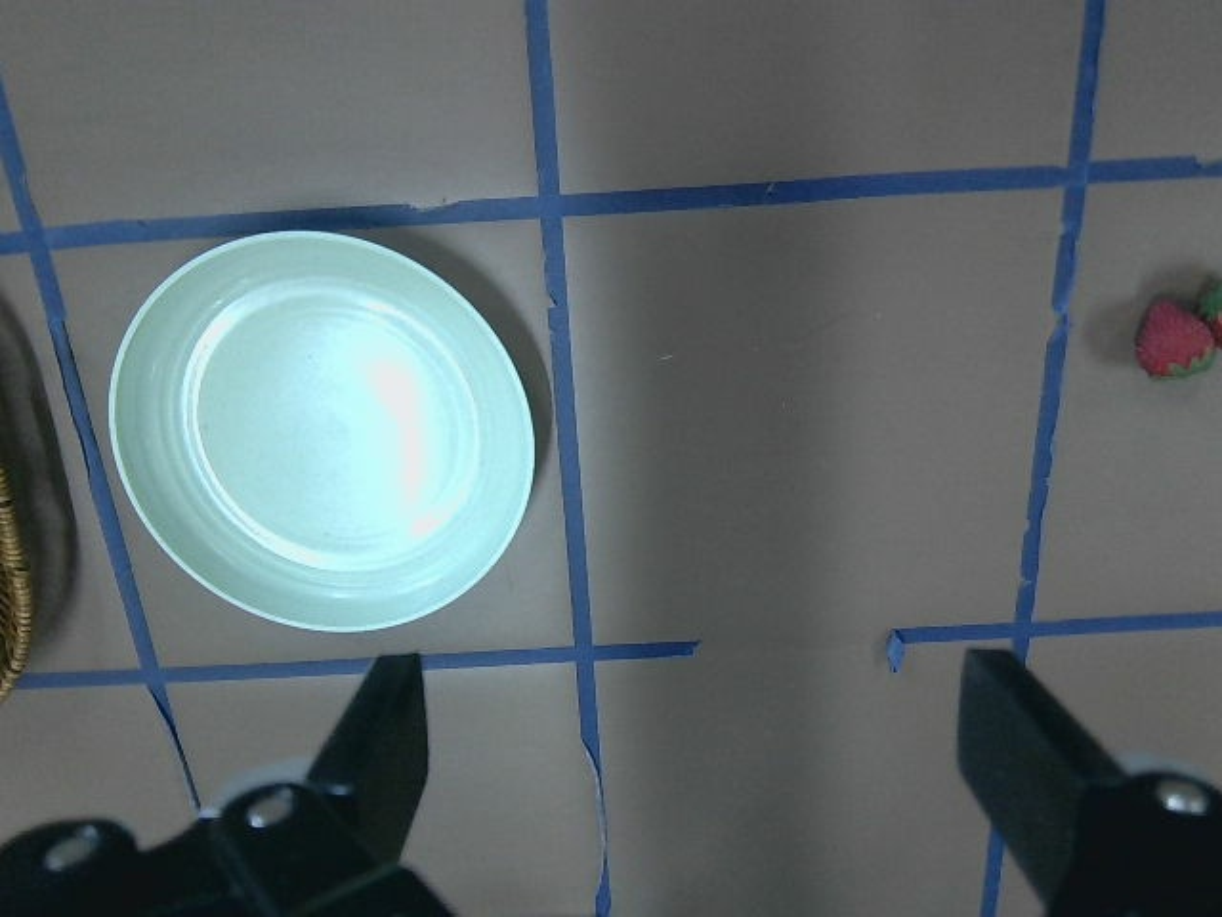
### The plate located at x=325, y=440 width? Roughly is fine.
20 cm wide.

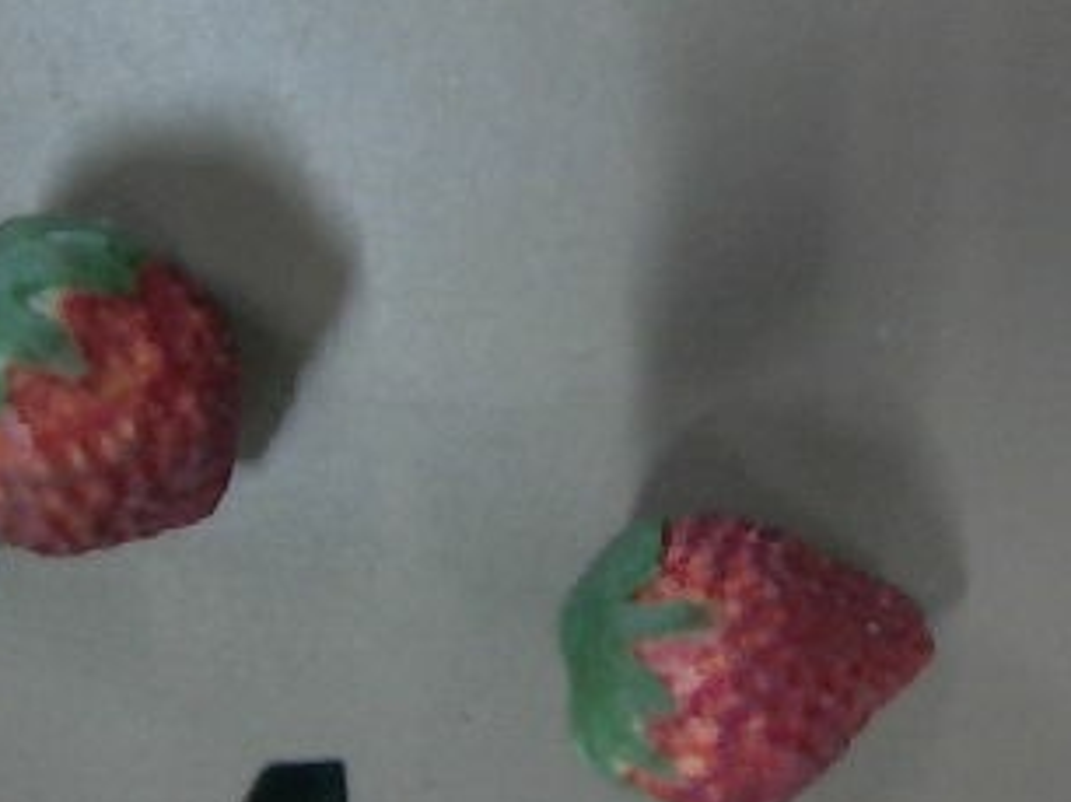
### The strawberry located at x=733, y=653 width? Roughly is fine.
3 cm wide.

